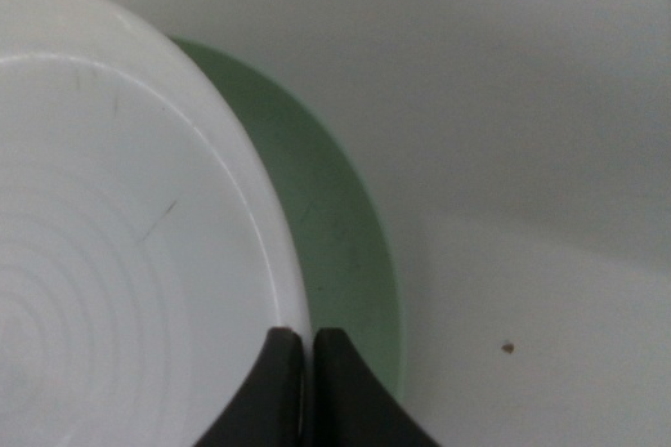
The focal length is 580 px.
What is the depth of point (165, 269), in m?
0.146
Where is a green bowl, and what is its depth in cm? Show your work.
Location: (339, 241)
Endpoints: (245, 65), (397, 379)
Apparent size = √((397 − 245)² + (379 − 65)²) = 349 px
Physical size ≈ 10.7 cm
Distance from the camera = focal length × physical size / apparent size = 580 × 10.7 / 349 = 17.8 cm
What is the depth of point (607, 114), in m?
0.165
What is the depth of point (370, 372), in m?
0.096
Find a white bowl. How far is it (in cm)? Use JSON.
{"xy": [56, 241], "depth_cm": 15.4}
